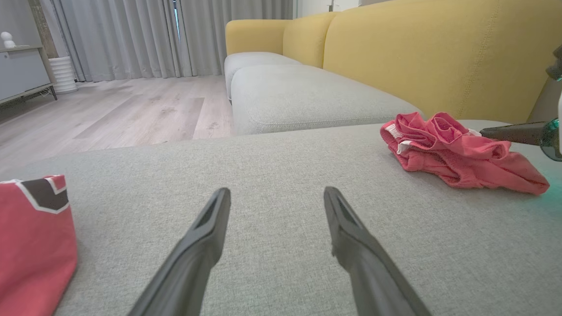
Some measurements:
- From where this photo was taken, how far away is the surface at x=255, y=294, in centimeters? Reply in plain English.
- The range from the camera to the surface at x=255, y=294 is 16.4cm.
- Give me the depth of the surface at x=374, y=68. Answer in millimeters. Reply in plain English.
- The range from the camera to the surface at x=374, y=68 is 1065mm.
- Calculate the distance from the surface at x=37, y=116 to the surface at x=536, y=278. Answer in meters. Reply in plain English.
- Measured point to point, the surface at x=37, y=116 and the surface at x=536, y=278 are 2.671m apart.
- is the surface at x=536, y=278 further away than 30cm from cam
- No.
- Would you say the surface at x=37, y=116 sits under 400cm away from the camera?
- Yes.
